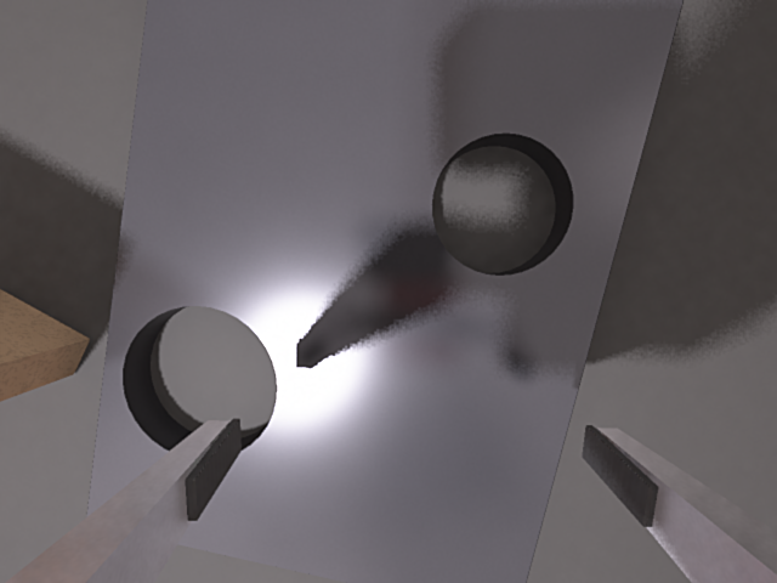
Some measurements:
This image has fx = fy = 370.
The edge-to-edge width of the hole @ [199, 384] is 5.2 cm.
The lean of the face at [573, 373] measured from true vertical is 90 deg.
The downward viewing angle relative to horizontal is 83 deg.
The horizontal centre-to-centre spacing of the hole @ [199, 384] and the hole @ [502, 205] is 11.2 cm.
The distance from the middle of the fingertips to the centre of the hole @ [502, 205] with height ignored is 6.4 cm.
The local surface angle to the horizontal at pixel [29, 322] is 90 deg.
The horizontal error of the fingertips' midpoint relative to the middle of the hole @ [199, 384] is 7.0 cm.
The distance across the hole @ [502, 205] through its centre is 4.2 cm.
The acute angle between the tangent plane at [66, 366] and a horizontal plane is 90 deg.
